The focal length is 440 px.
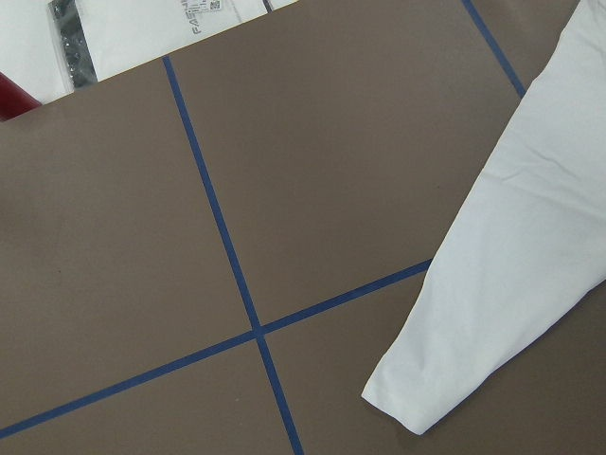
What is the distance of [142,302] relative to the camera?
0.526m

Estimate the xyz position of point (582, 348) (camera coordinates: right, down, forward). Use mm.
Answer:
(292, 124, 459)

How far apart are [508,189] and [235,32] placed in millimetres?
412

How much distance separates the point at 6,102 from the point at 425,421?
71.5 cm

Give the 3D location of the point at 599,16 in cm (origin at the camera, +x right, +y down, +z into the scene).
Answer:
(37.2, -26.8, 54.7)

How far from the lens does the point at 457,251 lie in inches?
19.60

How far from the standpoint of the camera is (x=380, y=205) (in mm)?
523

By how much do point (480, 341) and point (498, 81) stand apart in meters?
0.318

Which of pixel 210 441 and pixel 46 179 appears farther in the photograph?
pixel 46 179

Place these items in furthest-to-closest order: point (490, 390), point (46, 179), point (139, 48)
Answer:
1. point (139, 48)
2. point (46, 179)
3. point (490, 390)

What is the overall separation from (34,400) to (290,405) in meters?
0.301

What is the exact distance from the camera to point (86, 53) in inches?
29.52

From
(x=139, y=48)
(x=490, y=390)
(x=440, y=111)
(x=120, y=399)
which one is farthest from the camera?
(x=139, y=48)

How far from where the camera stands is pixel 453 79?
1.815 feet

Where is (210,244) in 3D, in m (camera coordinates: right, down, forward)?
(-0.113, 0.017, 0.535)

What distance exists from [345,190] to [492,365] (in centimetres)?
25.1

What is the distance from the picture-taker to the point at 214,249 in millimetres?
533

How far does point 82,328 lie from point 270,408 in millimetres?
245

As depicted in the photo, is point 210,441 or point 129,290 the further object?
point 129,290

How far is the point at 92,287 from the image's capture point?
0.538m

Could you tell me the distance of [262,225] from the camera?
534mm

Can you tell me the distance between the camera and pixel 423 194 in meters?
0.521
